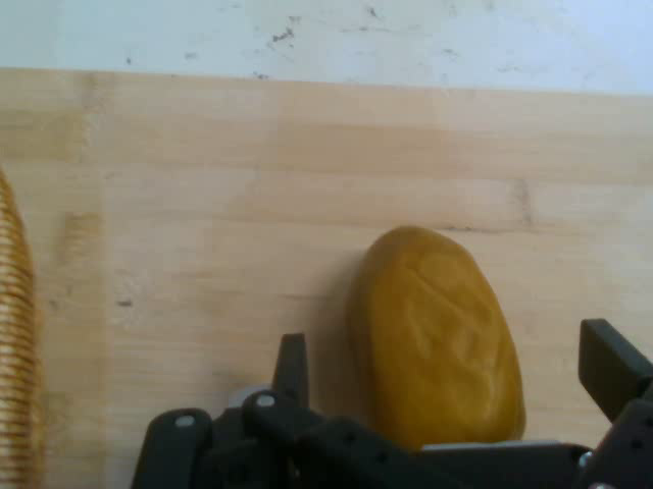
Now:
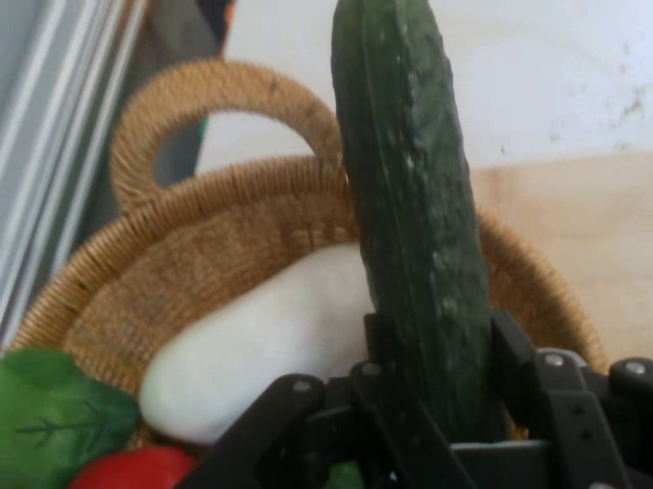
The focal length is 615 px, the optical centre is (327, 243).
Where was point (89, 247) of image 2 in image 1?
out of view
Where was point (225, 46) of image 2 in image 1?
out of view
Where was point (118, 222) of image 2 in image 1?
out of view
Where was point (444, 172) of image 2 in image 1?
out of view
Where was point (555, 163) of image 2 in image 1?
[166, 78]
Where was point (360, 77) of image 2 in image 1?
out of view
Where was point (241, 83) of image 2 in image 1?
out of view
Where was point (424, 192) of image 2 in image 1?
out of view
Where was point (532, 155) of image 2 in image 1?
[158, 70]
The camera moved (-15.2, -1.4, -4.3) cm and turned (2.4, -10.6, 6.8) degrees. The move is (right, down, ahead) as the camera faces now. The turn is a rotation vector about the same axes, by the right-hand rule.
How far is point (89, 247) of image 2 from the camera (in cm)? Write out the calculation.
In image 1: out of view, so can't triangulate
Depth by eye ≈ 28.5 cm
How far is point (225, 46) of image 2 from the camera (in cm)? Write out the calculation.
In image 1: out of view, so can't triangulate
Depth by eye ≈ 44.5 cm
